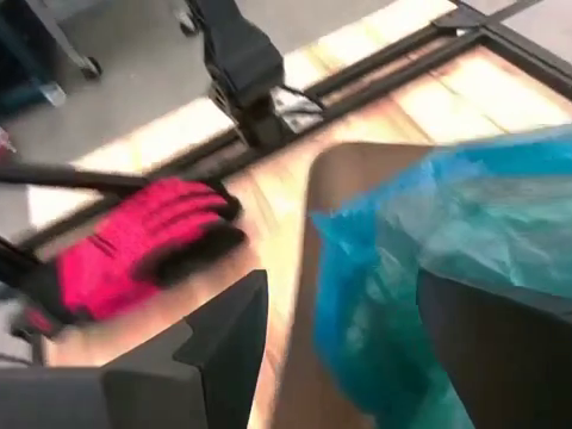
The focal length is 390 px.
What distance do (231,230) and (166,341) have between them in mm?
388

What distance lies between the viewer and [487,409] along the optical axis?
6.7 centimetres

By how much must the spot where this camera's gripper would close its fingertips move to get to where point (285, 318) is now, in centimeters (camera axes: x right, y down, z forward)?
(-1.6, 9.4, 30.9)

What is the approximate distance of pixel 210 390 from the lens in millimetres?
67

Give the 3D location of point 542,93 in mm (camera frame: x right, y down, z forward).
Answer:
(349, -164, 502)

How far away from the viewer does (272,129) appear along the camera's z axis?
1.709 ft

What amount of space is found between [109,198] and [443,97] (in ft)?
1.61

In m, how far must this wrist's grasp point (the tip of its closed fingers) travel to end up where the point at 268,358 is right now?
0.32

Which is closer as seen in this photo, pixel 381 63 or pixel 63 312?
pixel 63 312

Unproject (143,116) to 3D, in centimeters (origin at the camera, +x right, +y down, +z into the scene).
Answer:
(-66.0, -45.8, 182.9)

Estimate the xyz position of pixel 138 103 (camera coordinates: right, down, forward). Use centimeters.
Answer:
(-70.6, -53.7, 189.3)

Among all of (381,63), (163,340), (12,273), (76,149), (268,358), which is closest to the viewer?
(163,340)

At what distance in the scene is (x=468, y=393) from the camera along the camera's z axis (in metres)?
0.07

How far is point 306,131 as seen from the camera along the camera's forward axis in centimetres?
55.3

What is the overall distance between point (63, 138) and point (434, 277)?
2124mm

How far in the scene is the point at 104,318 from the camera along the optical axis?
1.465 ft

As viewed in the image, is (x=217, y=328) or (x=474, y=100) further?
(x=474, y=100)

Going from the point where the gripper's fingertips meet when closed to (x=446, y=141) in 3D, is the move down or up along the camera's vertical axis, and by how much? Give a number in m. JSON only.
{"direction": "up", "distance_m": 0.116}

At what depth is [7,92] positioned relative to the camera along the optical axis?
80.75 inches

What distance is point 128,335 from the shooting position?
45.1 centimetres

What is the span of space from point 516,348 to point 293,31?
7.048ft

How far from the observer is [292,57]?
2.187ft

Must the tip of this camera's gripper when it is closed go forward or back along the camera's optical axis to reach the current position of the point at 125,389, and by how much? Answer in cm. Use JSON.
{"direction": "back", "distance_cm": 6.4}

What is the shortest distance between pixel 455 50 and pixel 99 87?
195.0cm

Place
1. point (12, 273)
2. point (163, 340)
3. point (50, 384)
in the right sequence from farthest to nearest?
1. point (12, 273)
2. point (163, 340)
3. point (50, 384)

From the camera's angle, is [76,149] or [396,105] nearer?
[396,105]

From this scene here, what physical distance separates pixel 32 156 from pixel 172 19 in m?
1.08
